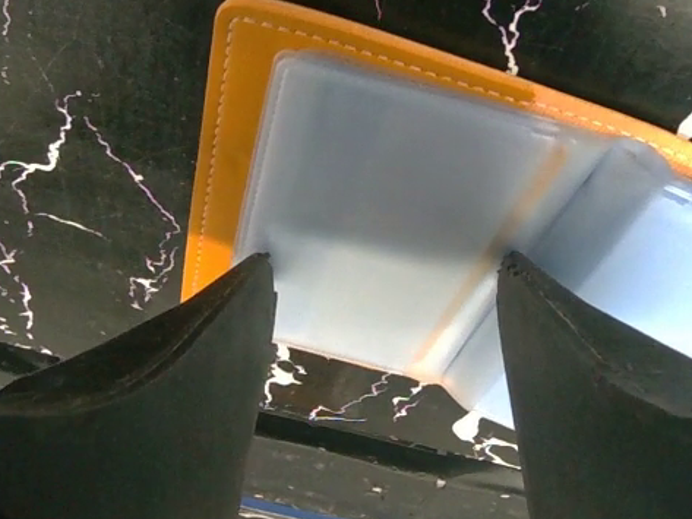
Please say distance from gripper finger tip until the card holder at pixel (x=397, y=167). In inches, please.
1.2
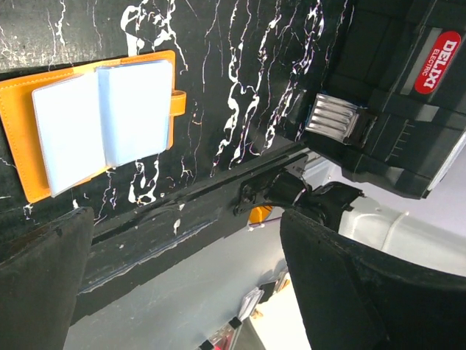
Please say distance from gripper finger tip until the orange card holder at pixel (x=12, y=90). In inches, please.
6.2
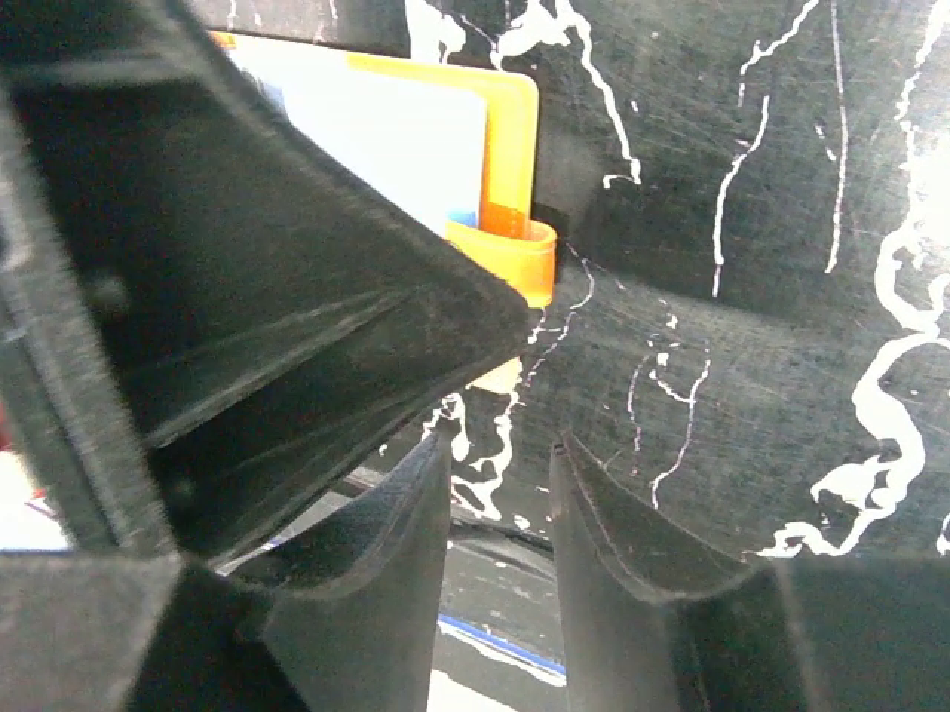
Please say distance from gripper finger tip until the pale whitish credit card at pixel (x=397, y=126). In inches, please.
4.2
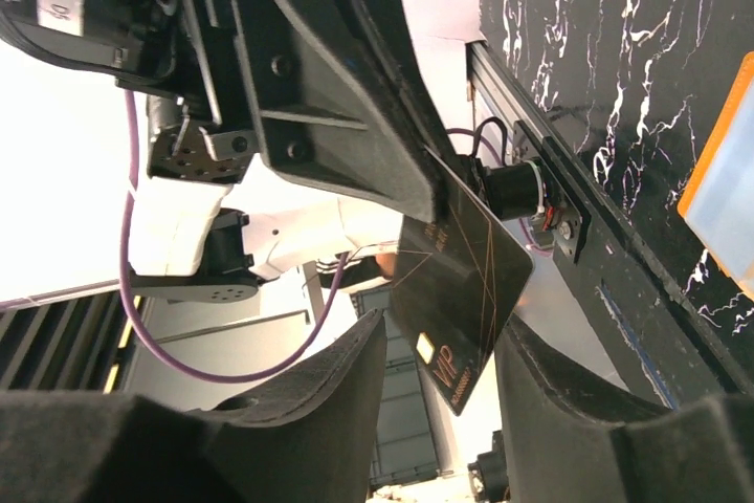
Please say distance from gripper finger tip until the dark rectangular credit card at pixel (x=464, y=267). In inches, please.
0.9
